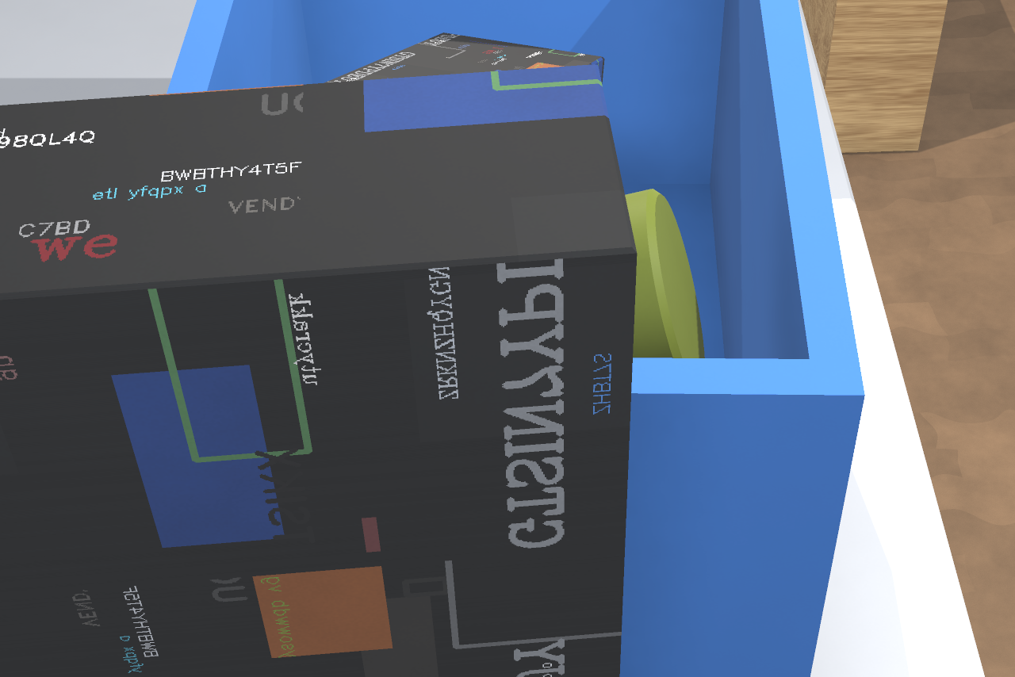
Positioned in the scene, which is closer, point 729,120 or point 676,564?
point 676,564

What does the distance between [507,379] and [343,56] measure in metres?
0.409

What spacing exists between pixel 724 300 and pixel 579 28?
0.129m

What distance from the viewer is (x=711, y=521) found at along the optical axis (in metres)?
0.427

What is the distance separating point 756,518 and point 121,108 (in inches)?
8.28

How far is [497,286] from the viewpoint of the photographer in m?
0.271

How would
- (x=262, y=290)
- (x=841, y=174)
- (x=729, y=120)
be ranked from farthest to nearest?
(x=841, y=174) → (x=729, y=120) → (x=262, y=290)

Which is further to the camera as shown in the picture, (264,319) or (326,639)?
(326,639)

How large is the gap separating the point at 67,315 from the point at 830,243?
23.1 cm

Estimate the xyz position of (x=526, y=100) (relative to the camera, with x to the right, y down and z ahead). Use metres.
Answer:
(0.004, -0.045, 0.299)

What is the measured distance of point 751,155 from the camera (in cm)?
53.8

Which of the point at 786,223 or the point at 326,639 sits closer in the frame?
the point at 326,639

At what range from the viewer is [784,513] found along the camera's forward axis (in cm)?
42.3

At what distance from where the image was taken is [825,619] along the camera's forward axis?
1.791ft

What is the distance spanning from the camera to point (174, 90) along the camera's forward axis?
1.605ft

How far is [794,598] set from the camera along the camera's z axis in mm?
450

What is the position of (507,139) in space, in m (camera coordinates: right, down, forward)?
(0.000, -0.037, 0.291)

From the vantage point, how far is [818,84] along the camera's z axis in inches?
30.25

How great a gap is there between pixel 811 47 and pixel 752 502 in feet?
1.401

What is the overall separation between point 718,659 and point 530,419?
20.4 centimetres

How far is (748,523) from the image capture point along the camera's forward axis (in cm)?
42.7

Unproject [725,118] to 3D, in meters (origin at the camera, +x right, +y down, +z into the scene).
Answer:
(0.088, -0.089, 0.634)

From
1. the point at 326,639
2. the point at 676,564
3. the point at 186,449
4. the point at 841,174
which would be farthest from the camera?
the point at 841,174
